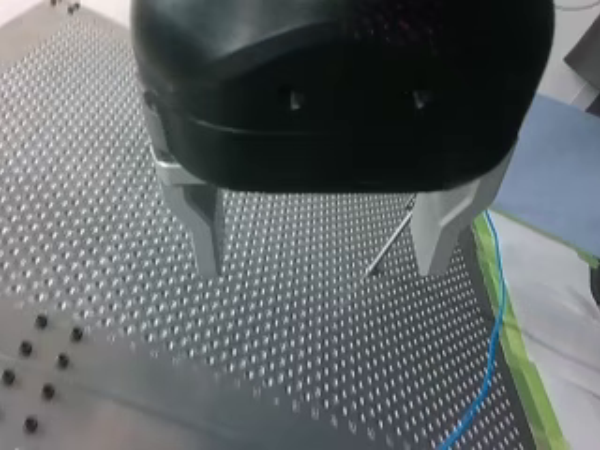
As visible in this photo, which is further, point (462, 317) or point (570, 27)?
point (570, 27)

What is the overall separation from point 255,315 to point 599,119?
4.309 ft

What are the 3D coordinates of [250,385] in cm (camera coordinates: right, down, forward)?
(-4.6, 14.7, 51.8)

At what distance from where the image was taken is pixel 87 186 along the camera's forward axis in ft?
2.063

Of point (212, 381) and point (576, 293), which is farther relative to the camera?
point (576, 293)

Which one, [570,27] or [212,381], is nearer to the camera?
[212,381]

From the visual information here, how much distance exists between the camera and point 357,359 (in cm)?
61.6

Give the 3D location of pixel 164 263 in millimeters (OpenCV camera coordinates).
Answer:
(-142, 40, 590)

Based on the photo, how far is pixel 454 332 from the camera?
29.19 inches

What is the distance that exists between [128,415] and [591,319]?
0.846 m

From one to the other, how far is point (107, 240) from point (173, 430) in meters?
0.219

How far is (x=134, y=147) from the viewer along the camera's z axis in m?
0.731

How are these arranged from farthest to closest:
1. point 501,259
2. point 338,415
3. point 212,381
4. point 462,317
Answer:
point 501,259 → point 462,317 → point 338,415 → point 212,381

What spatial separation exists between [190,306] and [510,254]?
2.186 ft

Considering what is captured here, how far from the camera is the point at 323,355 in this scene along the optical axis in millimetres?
595

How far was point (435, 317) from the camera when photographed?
2.452ft

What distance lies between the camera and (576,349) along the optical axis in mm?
878

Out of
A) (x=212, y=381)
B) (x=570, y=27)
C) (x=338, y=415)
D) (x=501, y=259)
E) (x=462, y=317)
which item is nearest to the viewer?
(x=212, y=381)

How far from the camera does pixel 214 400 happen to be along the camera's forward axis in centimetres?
48.8

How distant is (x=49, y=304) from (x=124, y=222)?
0.487 feet

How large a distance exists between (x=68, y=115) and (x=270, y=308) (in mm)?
362

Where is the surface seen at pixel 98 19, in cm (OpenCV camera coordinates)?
(-34.3, -34.9, 97.0)

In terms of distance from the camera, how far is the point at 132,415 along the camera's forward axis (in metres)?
0.440
